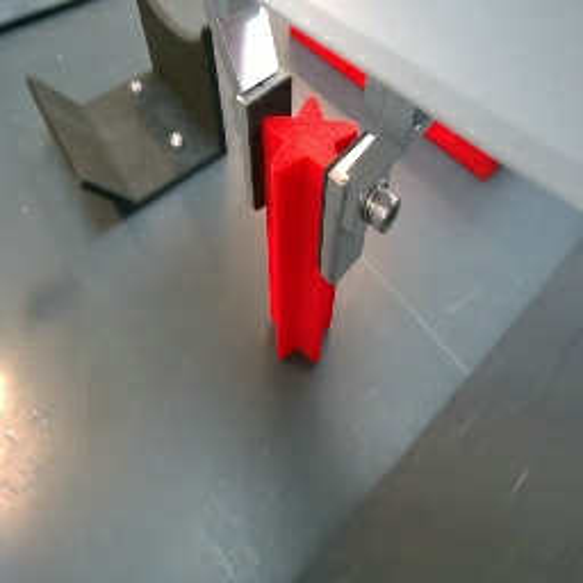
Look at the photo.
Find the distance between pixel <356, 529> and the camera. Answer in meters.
roughly 0.149 m
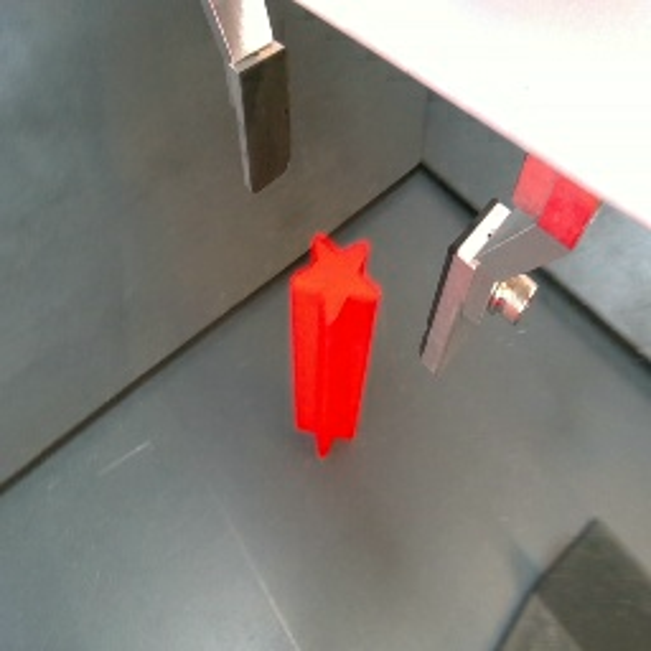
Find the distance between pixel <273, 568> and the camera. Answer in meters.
roughly 0.204 m
